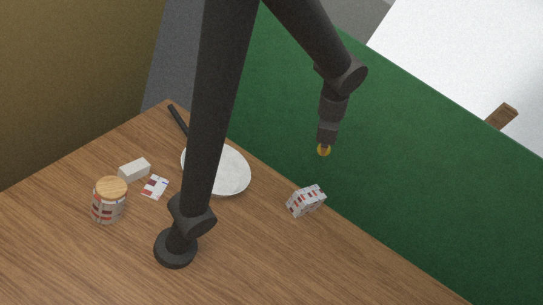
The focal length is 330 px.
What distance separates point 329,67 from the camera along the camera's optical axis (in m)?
0.649

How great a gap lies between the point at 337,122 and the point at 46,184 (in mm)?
762

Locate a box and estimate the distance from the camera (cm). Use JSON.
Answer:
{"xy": [305, 200], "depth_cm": 111.4}

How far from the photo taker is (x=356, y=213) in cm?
161.1

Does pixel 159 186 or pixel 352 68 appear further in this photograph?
pixel 159 186

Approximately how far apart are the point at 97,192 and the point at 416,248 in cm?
139.7

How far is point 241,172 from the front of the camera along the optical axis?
45.95 inches

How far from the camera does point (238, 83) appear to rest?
477 millimetres

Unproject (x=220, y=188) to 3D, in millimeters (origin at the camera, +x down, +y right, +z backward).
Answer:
(118, -168, -1092)

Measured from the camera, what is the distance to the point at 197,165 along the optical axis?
58.9 cm

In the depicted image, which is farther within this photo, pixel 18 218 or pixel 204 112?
pixel 18 218

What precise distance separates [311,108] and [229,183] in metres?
0.525

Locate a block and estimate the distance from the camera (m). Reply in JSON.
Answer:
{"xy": [134, 170], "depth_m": 0.949}

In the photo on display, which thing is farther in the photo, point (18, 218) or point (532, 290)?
point (532, 290)

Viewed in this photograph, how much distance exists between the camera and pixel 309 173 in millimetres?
1600

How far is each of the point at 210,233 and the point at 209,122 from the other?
54.0 centimetres

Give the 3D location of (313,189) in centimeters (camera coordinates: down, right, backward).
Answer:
(13.1, 14.8, -117.0)

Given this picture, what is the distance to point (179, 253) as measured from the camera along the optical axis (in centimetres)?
83.6

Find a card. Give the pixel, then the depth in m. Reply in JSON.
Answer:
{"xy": [154, 187], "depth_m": 0.991}

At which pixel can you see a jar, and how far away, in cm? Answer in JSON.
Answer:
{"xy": [108, 200], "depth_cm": 78.4}

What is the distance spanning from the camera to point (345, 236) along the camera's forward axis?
1190mm
